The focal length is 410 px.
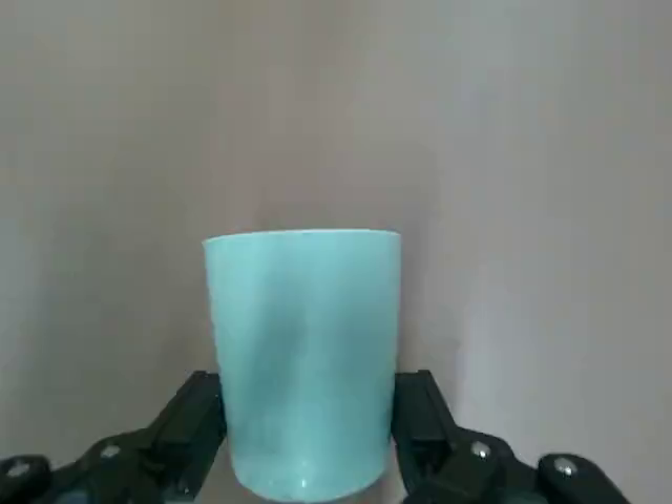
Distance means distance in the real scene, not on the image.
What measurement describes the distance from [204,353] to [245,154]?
11.7cm

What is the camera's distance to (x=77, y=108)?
0.26 metres

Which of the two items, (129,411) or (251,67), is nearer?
(129,411)

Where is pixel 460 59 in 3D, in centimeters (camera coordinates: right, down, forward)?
(7.2, -11.7, 23.9)

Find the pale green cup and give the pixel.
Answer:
(303, 356)

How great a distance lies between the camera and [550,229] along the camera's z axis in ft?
0.71

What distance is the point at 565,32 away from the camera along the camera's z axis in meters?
0.24

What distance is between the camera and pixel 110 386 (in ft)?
0.73

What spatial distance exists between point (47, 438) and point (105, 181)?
15.0cm

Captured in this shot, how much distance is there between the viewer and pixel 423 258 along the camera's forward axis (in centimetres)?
21.9

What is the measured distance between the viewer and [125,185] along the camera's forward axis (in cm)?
24.6

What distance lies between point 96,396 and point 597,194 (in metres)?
0.29

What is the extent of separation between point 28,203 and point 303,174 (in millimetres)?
174

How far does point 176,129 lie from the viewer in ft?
0.82

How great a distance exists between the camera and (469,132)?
230 millimetres

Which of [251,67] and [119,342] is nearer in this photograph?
[119,342]

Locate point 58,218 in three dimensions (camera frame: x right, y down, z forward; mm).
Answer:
(-172, -23, 247)

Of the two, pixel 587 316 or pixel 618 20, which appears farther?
pixel 618 20
